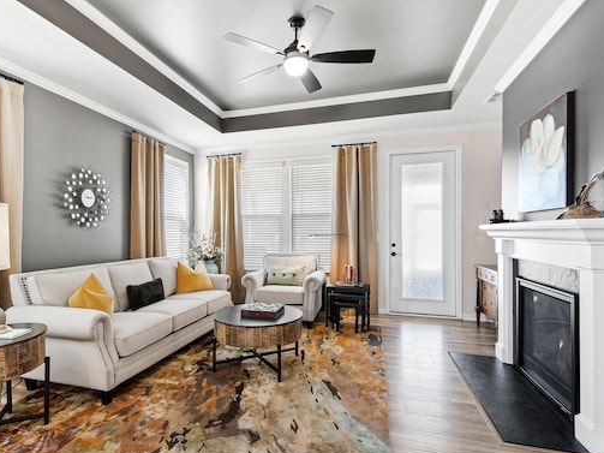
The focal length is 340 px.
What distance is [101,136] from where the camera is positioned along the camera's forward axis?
149 inches

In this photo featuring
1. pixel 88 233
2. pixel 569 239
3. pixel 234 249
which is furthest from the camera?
pixel 234 249

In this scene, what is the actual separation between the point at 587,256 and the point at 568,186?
1.95 ft

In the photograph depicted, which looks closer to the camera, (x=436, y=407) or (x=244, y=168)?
(x=436, y=407)

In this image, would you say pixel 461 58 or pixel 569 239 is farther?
pixel 461 58

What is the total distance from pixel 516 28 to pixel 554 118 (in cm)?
73

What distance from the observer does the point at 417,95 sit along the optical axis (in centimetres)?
440

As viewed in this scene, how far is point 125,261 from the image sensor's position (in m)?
3.85

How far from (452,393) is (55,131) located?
4.22 metres

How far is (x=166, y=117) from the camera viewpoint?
4176 millimetres

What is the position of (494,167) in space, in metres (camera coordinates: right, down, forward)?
(2.54, -0.78, 4.86)

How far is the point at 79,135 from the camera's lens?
11.4 ft

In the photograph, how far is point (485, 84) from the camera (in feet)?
12.0

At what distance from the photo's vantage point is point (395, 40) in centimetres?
332

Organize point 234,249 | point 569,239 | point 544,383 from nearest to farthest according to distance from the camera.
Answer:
point 569,239 → point 544,383 → point 234,249

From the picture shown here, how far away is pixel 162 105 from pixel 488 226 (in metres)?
3.59

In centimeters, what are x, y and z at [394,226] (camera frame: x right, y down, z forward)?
(131, 1, 512)

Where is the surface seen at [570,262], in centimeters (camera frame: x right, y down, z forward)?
(166, 23, 229)

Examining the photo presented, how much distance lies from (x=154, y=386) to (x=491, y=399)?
2543mm

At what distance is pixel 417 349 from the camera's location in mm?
3652

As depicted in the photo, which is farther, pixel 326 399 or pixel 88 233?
pixel 88 233

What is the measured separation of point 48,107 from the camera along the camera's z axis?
313 centimetres

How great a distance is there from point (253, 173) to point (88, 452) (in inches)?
175
